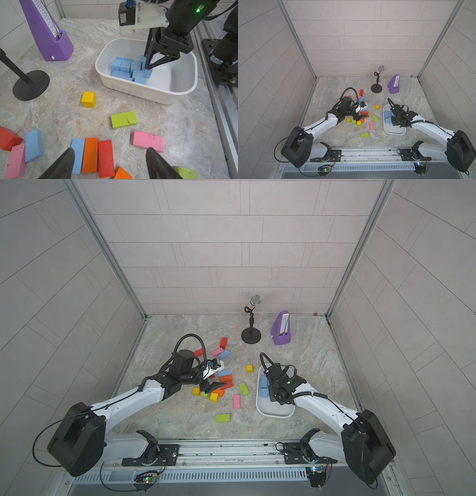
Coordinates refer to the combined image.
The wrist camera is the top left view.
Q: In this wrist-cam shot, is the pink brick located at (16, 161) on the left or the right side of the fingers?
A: Left
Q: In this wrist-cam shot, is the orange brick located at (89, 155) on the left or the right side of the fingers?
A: Left
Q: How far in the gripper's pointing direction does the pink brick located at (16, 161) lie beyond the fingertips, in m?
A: Around 0.064 m
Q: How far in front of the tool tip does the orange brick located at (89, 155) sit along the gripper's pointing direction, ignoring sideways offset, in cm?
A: Around 6.6 cm
